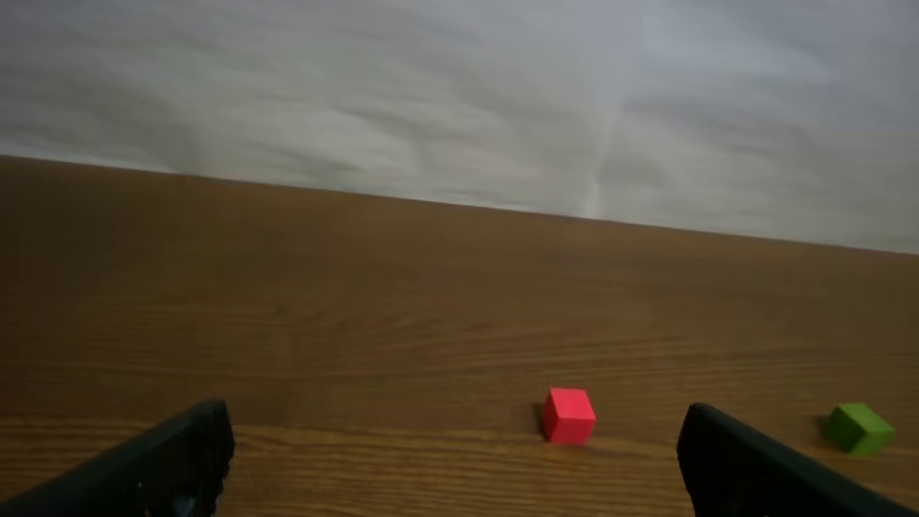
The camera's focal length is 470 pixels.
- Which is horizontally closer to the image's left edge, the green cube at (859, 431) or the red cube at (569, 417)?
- The red cube.
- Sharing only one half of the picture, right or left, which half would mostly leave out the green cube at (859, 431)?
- Left.
